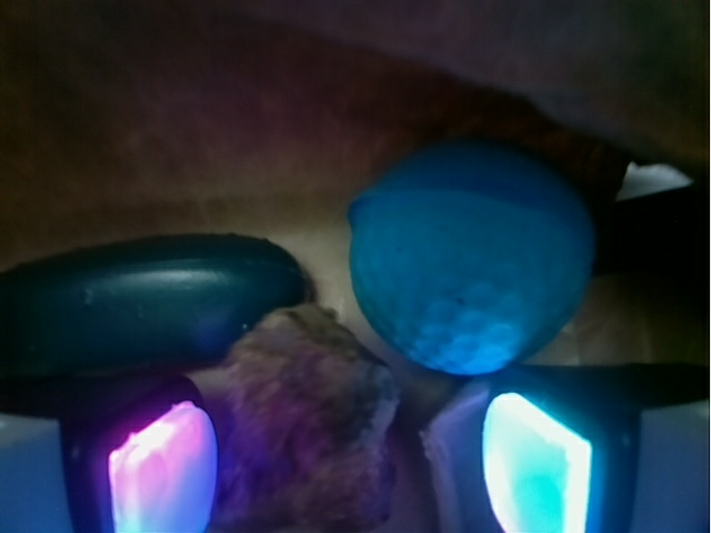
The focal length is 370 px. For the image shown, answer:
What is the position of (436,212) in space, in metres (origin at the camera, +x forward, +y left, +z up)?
(0.052, -0.014, 0.008)

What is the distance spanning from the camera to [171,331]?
2.47 inches

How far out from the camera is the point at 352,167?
0.074 meters

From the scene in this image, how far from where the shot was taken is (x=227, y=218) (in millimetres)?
78

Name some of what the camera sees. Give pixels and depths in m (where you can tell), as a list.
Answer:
- rock (306, 416)
- textured blue ball (472, 260): 0.051 m

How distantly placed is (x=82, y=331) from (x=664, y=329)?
0.117 metres

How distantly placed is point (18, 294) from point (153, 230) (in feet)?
0.091

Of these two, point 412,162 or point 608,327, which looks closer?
point 412,162

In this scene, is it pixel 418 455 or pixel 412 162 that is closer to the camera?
pixel 412 162

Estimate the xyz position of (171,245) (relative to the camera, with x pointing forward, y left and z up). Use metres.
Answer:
(0.065, 0.030, 0.005)

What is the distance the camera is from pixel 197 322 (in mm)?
63

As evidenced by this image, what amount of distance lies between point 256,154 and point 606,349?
0.085 metres

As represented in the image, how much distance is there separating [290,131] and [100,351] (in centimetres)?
5.2

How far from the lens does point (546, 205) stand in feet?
0.164

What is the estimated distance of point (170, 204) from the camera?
7.7cm

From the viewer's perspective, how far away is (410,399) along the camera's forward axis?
78 millimetres

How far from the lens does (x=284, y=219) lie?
0.078 m
